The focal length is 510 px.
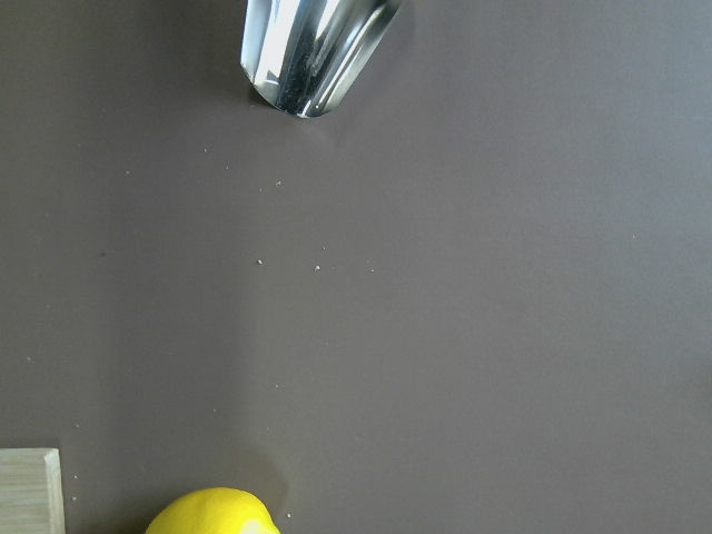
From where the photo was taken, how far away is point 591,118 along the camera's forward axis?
0.355m

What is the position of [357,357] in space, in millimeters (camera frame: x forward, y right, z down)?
(362, 0, 65)

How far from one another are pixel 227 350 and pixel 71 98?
0.200 metres

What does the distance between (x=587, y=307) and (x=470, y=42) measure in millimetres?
201

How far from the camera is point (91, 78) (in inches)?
13.58

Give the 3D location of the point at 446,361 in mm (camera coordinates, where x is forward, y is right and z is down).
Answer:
(364, 63, 68)

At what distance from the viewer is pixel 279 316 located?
1.178 feet

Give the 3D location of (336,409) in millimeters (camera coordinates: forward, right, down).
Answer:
(365, -15, 103)

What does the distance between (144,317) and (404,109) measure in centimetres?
23.0

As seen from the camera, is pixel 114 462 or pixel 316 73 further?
pixel 114 462

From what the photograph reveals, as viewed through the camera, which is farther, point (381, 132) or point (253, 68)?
point (381, 132)

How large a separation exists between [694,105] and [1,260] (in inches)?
19.30

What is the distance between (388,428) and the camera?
0.367 m

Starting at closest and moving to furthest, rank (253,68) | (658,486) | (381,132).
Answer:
1. (253,68)
2. (381,132)
3. (658,486)

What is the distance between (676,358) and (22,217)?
1.538ft

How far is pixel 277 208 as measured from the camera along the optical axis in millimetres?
354

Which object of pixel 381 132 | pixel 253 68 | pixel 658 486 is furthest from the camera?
pixel 658 486

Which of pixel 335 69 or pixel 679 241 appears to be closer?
pixel 335 69

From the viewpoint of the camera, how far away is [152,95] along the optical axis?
0.347 metres

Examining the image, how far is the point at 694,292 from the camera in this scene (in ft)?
1.200

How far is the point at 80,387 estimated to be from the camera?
35.8 cm

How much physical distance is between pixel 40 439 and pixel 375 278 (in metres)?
0.261

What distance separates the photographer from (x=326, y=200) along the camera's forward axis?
0.354 metres
